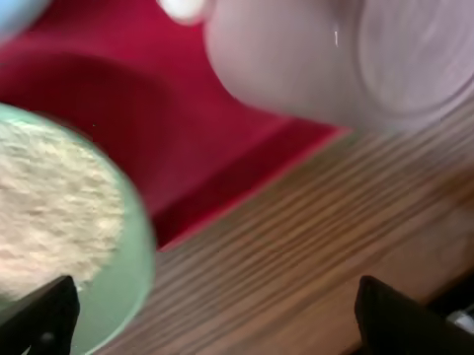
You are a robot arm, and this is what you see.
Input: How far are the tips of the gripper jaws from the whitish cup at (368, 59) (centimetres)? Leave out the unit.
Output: 7.7
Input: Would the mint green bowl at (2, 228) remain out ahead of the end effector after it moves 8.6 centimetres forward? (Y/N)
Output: N.
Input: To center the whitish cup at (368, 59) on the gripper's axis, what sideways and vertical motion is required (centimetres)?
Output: 3.9 to the right, 6.4 up
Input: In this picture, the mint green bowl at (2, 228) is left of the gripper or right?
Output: left
